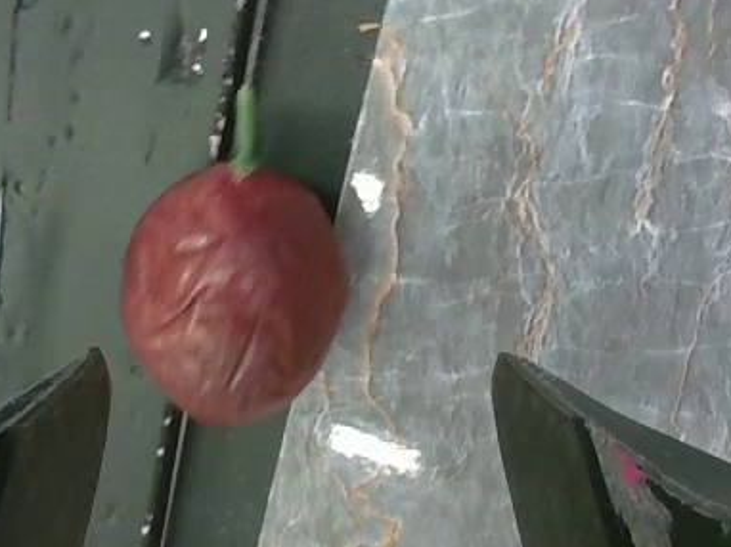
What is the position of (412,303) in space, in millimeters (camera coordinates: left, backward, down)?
(-13, -207, 8)

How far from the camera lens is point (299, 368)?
0.178m

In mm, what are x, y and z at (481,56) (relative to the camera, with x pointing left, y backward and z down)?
(-28, -184, -53)

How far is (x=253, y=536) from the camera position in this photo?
25.1cm

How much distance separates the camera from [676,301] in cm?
19.6

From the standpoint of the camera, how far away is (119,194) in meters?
0.208

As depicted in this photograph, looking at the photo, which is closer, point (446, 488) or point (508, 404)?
point (508, 404)

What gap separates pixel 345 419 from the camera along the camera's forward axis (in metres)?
0.222

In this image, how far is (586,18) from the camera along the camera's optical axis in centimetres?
17.8

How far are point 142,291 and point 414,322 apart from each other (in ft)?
0.248

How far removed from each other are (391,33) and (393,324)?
77 millimetres

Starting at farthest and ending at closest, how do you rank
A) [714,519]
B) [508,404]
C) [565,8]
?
[565,8] → [508,404] → [714,519]

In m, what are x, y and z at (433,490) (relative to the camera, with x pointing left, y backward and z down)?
(-0.020, -0.226, 0.065)

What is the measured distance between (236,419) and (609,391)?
0.101m

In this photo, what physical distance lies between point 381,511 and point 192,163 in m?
0.119

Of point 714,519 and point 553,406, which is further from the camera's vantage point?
point 553,406

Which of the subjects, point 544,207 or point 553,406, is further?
point 544,207

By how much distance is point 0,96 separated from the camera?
7.91 inches

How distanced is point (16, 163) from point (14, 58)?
0.029m

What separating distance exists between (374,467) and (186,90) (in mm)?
122

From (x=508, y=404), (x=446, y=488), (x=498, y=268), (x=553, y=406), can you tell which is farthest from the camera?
(x=446, y=488)

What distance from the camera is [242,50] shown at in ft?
0.636

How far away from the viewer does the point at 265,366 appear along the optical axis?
17.2 centimetres
